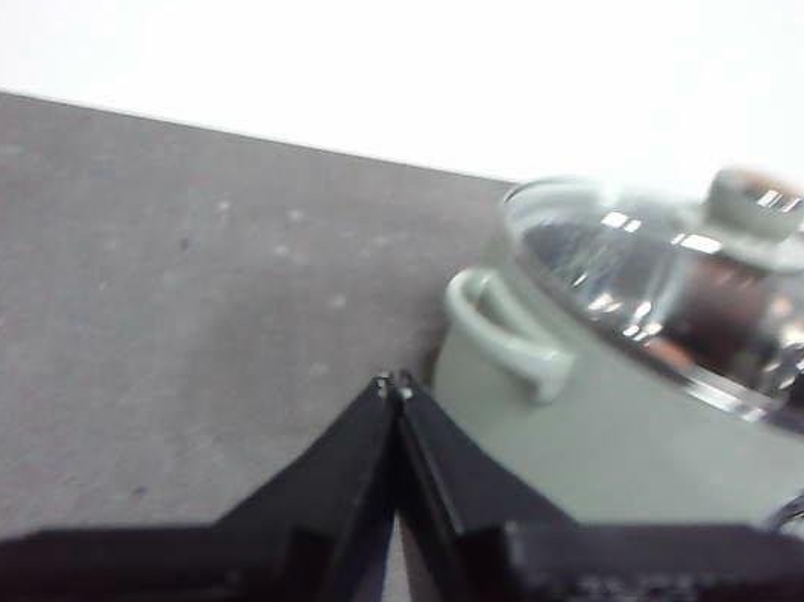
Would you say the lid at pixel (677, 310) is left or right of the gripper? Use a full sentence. Horizontally, the lid at pixel (677, 310) is offset from the gripper to the right.
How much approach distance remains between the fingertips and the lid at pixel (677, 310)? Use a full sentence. Counting only the direction the gripper points, the lid at pixel (677, 310) is ahead of the jaw tips by 10.0 inches.
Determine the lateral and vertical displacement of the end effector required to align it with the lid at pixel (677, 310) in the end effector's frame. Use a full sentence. The alignment correction needed for the lid at pixel (677, 310) in the tool frame is 6.6 inches right and 4.0 inches down.
